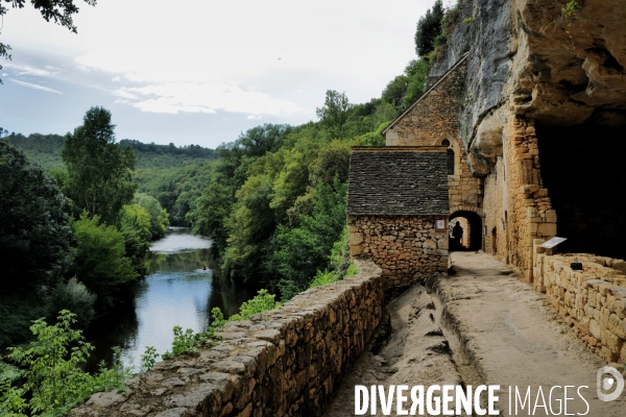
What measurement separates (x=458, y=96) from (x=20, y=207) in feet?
63.3

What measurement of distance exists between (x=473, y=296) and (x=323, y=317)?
5.05 m

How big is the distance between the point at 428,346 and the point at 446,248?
6242 millimetres

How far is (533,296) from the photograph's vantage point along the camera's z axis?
9562mm

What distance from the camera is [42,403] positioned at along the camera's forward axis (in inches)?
281

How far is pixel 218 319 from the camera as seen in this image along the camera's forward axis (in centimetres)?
566

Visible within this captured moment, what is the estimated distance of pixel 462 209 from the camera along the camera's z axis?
21.8m

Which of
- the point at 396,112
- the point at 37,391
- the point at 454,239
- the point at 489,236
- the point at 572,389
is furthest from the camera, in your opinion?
the point at 396,112

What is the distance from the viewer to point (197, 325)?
24.2 m

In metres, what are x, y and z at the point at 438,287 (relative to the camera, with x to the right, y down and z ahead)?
(2.79, 1.75, 11.47)

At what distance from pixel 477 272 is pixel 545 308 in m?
5.05

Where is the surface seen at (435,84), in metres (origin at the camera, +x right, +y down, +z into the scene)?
(5.09, -5.14, 21.44)

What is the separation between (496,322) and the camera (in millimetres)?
7918

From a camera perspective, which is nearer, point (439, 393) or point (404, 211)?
point (439, 393)

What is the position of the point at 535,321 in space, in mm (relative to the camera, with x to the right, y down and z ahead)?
(3390, 1723, 7852)

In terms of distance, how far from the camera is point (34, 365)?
841cm

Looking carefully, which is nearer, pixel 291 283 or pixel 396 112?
pixel 291 283

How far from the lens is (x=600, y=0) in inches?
260

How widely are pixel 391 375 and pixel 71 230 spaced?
2375 centimetres

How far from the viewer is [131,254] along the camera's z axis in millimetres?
37594

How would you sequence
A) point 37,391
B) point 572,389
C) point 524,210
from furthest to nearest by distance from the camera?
point 524,210
point 37,391
point 572,389

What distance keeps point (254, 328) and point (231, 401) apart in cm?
129

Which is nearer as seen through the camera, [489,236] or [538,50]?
[538,50]
